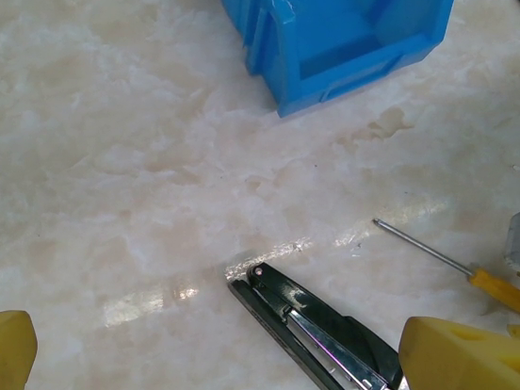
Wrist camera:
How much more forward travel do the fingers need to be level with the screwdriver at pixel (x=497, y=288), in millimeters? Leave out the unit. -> 184
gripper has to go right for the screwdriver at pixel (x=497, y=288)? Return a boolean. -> True
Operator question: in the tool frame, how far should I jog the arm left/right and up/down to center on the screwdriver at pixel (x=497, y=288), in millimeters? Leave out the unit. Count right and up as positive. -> [244, -138]
